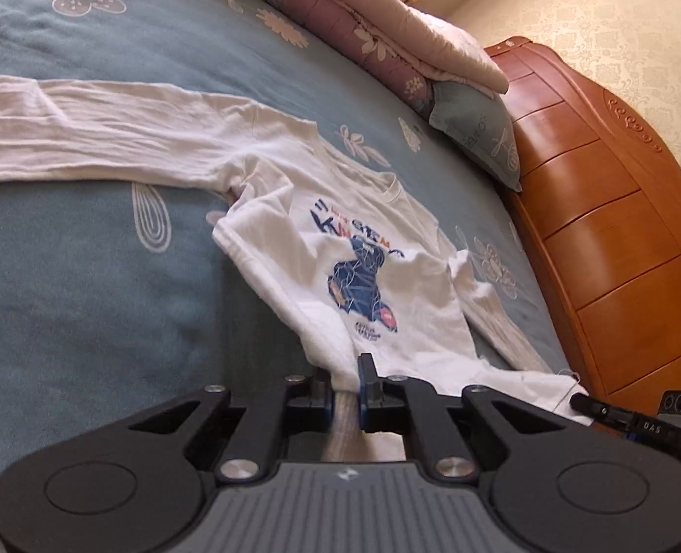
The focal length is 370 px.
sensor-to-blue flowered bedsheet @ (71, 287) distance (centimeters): 19.3
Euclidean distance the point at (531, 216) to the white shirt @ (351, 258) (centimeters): 94.1
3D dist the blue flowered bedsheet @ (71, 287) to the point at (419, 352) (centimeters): 34.8
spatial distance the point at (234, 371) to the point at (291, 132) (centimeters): 34.5
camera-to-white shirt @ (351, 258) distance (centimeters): 40.3
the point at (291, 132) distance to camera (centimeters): 47.2
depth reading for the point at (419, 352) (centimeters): 40.3
